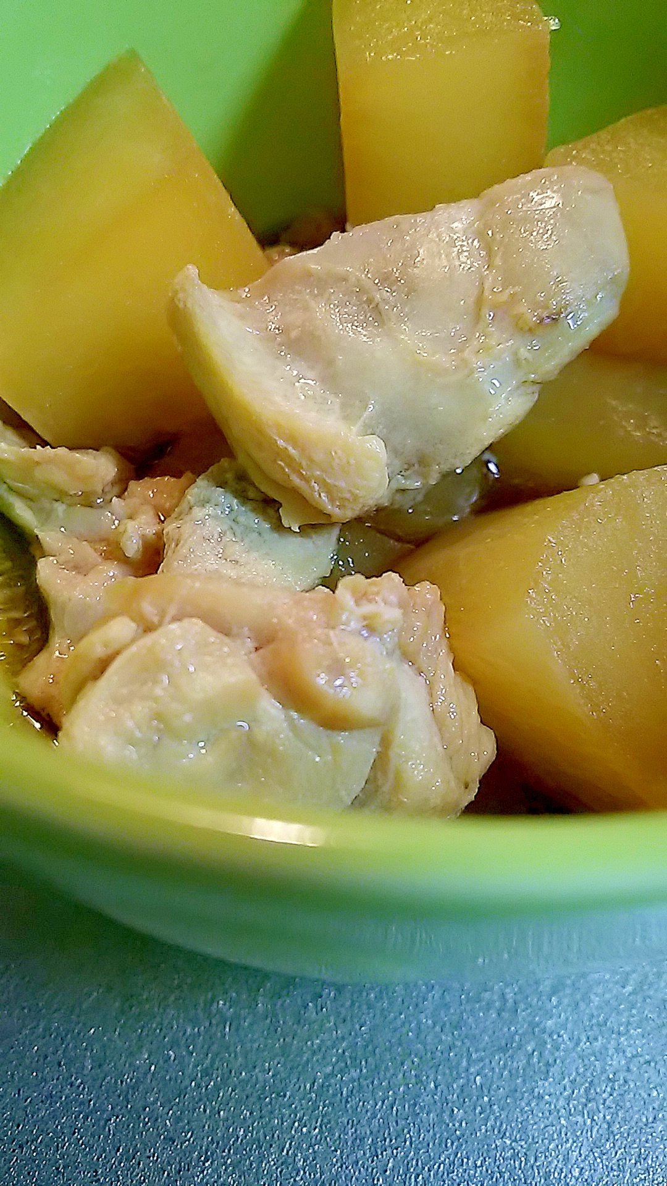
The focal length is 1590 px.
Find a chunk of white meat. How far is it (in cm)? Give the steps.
Position in the image: (404, 341)
Edge pixels: (226, 430), (621, 230)
Size in the image = sqrt((621 - 226)^2 + (430 - 230)^2) = 443 px
True size ≈ 4.6 cm
Distance = focal length * true size / size in the image = 1590 * 4.6 / 443 = 16.5 cm
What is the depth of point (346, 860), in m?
0.115
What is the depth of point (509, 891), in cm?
11.5
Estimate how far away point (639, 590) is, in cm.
16.3
